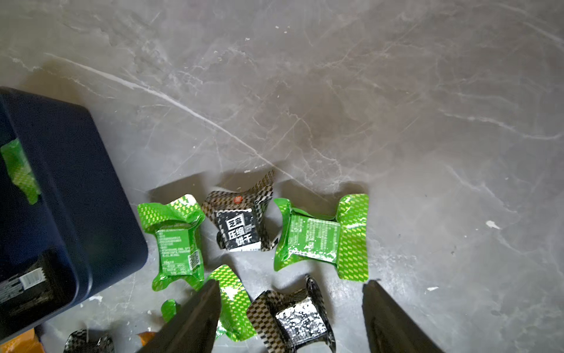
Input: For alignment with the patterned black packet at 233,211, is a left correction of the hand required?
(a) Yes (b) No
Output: a
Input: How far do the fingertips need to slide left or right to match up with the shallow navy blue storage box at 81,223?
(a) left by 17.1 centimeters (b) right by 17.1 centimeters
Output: a
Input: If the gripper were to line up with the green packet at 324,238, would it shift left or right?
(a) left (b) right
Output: b
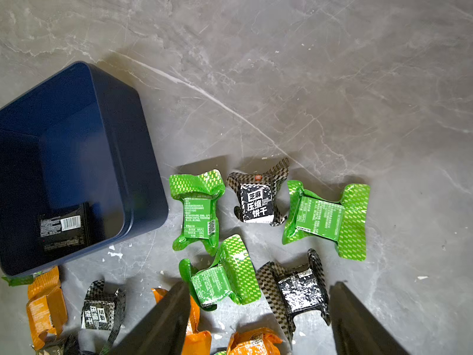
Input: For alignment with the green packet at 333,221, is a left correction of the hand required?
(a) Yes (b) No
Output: b
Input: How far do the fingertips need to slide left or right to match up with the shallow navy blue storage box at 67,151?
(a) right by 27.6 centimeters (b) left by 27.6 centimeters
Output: b
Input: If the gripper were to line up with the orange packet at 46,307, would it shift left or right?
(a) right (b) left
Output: b
